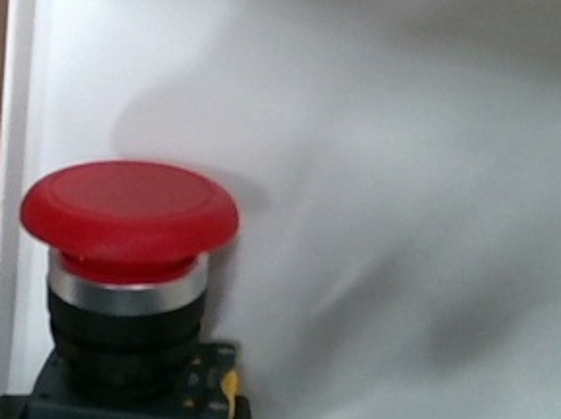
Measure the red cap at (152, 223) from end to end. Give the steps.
Real size ≈ 3.8 cm
Opposite edges: (24, 223), (237, 223)
Size in pixels = 237 - 24 = 213 px
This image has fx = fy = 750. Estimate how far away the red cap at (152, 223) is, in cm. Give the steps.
Distance from the camera = focal length · real size / size in pixels = 750 · 3.8 / 213 = 13.4 cm
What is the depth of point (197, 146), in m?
0.161
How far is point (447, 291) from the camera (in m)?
0.151
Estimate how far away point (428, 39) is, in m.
0.133
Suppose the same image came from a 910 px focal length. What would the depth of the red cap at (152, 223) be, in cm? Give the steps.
Distance from the camera = focal length · real size / size in pixels = 910 · 3.8 / 213 = 16.2 cm
